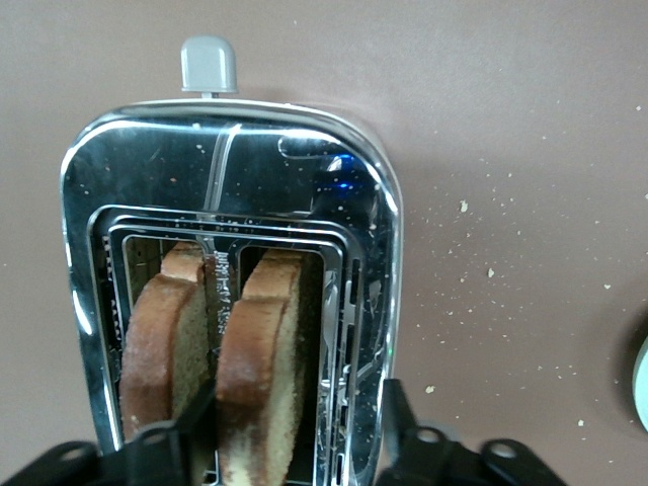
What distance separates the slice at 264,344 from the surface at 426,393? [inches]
12.0

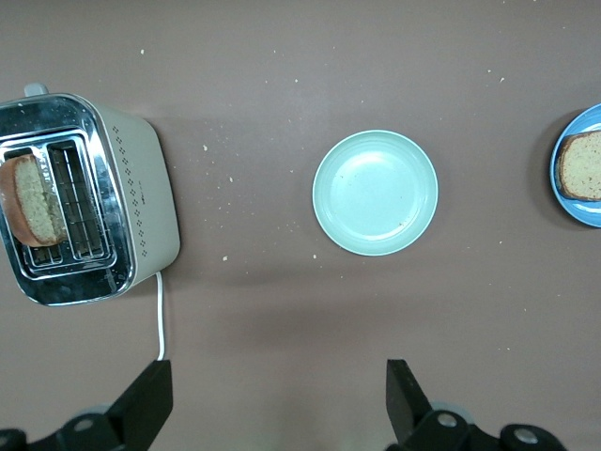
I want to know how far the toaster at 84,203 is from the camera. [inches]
17.3

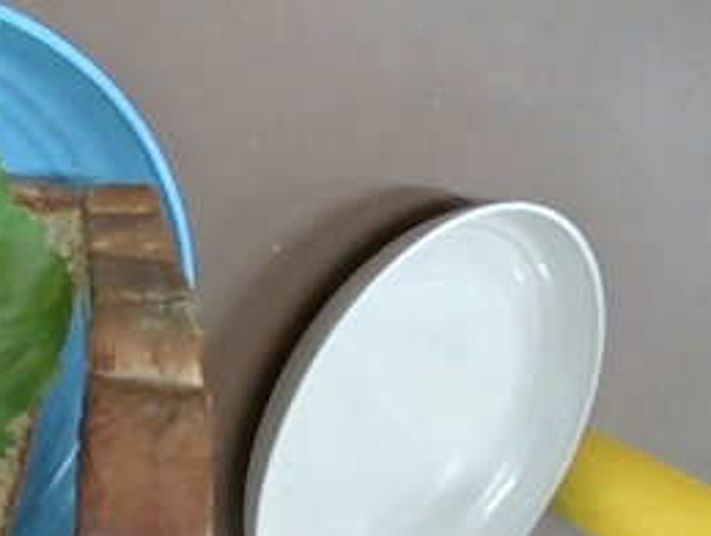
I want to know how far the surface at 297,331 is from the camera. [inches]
15.3

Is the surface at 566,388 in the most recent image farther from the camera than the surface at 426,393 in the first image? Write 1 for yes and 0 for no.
1

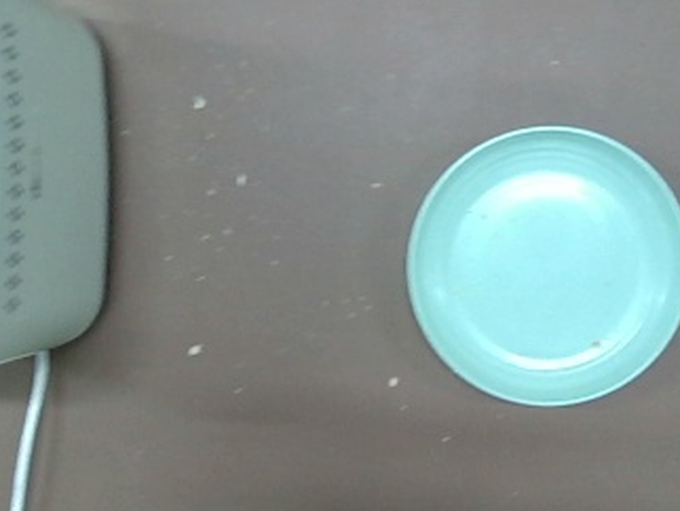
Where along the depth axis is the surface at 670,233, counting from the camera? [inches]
22.1

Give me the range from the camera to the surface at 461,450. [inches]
23.9

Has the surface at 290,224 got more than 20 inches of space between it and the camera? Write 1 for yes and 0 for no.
1

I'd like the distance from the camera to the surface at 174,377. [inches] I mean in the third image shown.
6.1

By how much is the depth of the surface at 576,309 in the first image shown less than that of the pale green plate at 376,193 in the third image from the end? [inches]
9.6

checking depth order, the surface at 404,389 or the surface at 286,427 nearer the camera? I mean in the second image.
surface at 404,389

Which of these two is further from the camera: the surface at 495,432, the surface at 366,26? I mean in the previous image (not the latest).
surface at 495,432

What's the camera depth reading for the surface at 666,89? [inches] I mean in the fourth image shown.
22.6

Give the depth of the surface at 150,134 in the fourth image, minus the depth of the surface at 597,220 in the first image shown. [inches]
11.9

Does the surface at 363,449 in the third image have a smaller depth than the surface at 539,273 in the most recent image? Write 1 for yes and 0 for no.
1

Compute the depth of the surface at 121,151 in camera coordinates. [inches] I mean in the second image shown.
17.6

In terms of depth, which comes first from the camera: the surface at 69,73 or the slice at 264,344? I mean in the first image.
slice at 264,344

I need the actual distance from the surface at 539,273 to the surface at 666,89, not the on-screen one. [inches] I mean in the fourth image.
6.4

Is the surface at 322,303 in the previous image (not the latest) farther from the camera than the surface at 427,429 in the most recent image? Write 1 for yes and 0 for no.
0

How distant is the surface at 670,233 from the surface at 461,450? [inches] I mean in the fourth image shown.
8.7

